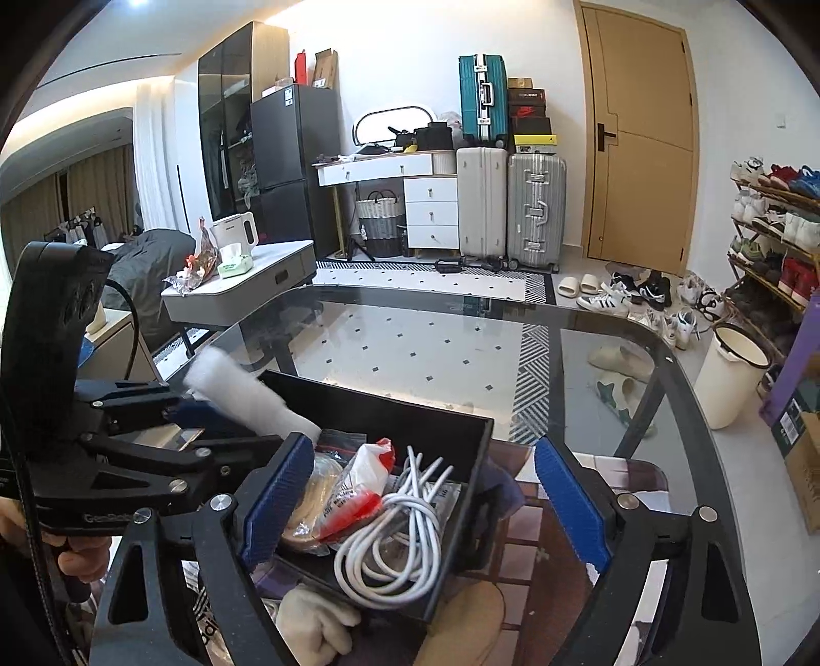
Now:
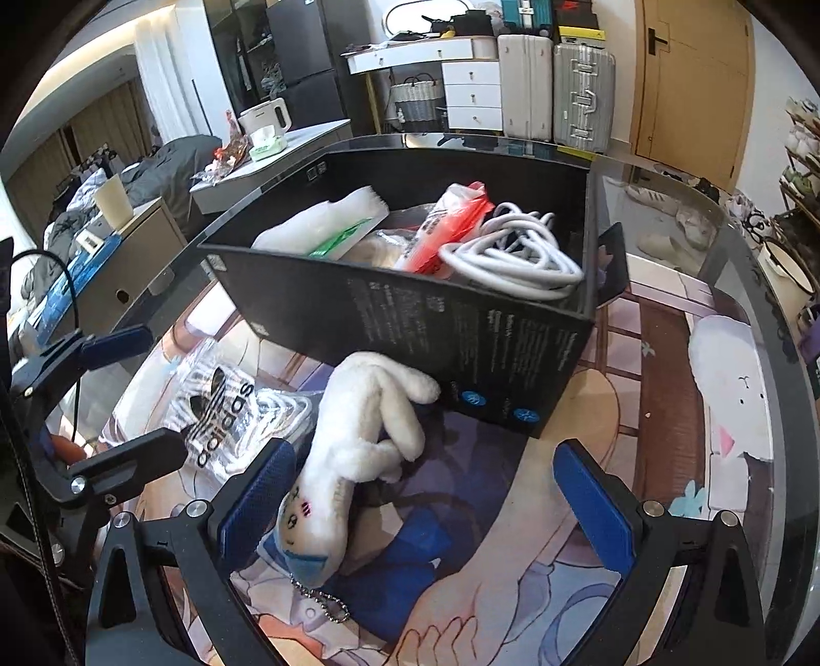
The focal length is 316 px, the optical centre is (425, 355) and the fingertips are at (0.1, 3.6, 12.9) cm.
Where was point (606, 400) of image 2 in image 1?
[494, 605]
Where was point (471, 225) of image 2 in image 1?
[368, 510]
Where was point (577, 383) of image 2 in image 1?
[470, 593]
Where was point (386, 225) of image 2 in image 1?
[319, 444]
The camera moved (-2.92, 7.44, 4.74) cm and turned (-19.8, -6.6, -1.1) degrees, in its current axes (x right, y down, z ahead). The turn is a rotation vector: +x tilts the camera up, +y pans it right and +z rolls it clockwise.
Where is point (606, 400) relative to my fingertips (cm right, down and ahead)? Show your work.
Same point in image 1: (494, 605)
Lens distortion: too large to triangulate
Depth by eye ≈ 13.3 cm
Right of the camera ≈ 8.7 cm
Down from the camera ≈ 2.2 cm
Offset = (right, down, depth) − fingertips = (8.7, 2.2, 13.3) − (0.1, 3.6, 12.9) = (8.6, -1.4, 0.4) cm
Between the fingers? no
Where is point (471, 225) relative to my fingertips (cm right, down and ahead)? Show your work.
Same point in image 1: (368, 510)
Lens distortion: too large to triangulate
Depth by eye ≈ 11.2 cm
Right of the camera ≈ 1.8 cm
Down from the camera ≈ -5.0 cm
Offset = (right, down, depth) − fingertips = (1.8, -5.0, 11.2) − (0.1, 3.6, 12.9) = (1.7, -8.6, -1.7) cm
Between the fingers? no
